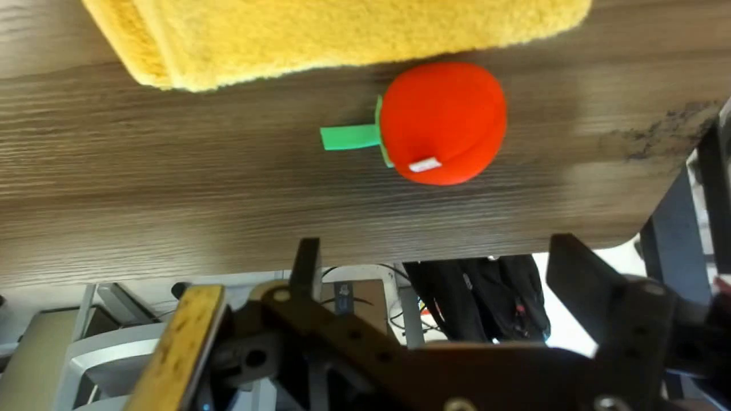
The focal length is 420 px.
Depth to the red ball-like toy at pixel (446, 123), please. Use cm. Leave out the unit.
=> 16.2
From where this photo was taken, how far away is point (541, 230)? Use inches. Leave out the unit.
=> 10.4
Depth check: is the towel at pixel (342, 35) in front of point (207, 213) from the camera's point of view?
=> yes
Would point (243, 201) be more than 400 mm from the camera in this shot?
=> no
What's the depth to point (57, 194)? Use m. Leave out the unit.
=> 0.230
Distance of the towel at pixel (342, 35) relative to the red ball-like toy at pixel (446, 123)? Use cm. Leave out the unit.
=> 5.1
